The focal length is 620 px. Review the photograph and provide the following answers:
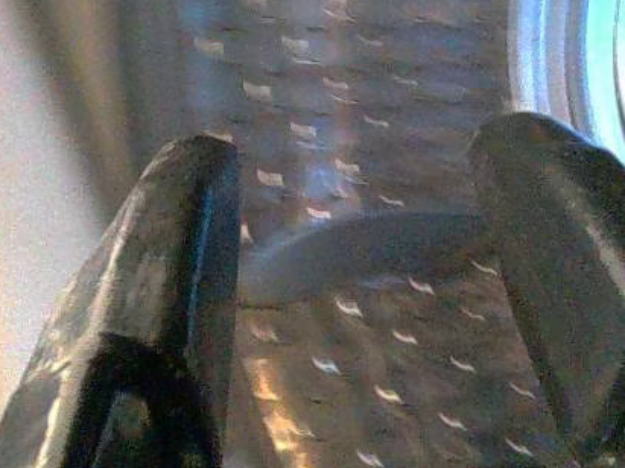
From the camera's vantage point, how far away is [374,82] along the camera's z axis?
43.9cm

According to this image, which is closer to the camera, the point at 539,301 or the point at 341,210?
the point at 539,301

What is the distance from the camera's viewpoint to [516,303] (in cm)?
8.5

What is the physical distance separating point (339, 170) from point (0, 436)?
37.6 centimetres

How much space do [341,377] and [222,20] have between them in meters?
0.237

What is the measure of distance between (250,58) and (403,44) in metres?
0.124

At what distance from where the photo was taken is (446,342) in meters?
0.415

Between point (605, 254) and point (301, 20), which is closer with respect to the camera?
point (605, 254)

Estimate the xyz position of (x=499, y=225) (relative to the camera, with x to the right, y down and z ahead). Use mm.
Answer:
(27, -1, 87)

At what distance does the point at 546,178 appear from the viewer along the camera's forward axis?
2.87 inches

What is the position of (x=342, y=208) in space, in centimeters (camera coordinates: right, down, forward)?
(2.1, -1.8, 42.7)

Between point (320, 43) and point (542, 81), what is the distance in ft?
0.665

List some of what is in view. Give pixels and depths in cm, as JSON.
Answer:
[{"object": "patterned metal wall", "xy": [336, 49], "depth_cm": 42.2}]

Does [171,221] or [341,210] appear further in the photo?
[341,210]

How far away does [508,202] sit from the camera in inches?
3.25

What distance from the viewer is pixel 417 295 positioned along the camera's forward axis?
435mm

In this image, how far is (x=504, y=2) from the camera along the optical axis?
0.481 meters

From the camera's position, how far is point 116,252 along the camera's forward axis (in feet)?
0.215
